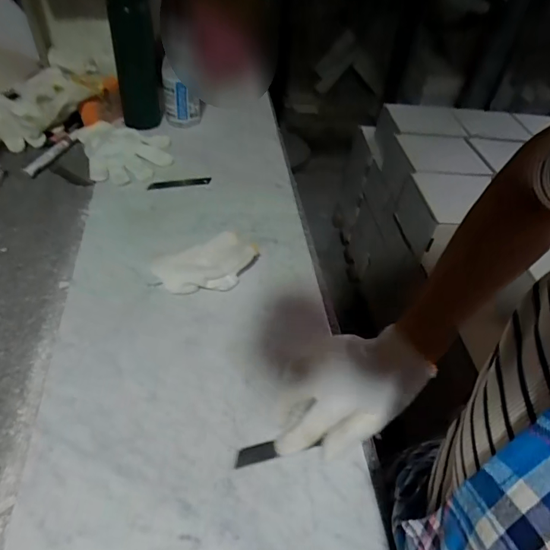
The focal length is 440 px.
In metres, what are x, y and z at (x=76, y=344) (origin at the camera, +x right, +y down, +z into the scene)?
(-0.216, 0.076, 0.479)

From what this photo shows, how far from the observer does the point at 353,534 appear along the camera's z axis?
1.225 ft

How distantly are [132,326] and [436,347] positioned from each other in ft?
1.051

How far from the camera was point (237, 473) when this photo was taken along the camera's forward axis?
396 millimetres

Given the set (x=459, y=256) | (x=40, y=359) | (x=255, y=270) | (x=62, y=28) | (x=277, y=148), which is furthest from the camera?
(x=62, y=28)

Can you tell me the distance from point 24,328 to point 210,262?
0.732 ft

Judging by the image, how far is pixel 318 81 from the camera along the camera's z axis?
8.877ft

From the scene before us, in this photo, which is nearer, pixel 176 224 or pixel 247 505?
pixel 247 505

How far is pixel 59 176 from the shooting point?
71.6cm

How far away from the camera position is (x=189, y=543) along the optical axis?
14.01 inches

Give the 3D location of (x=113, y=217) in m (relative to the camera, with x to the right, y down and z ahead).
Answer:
(-0.233, -0.082, 0.634)

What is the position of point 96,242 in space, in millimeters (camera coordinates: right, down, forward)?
(-243, -45, 599)

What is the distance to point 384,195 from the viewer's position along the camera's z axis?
4.603ft

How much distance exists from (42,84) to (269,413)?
0.788m

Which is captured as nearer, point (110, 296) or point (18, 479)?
point (18, 479)

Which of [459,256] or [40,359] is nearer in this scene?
[459,256]

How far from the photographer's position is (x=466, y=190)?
4.366ft

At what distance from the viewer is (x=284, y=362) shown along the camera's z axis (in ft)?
1.579

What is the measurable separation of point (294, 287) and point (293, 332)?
0.084m

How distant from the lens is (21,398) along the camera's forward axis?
1.439 ft

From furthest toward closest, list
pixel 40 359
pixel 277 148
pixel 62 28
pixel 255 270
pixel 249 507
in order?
1. pixel 62 28
2. pixel 277 148
3. pixel 255 270
4. pixel 40 359
5. pixel 249 507

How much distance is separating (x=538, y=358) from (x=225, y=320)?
377mm

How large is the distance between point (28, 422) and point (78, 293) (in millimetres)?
161
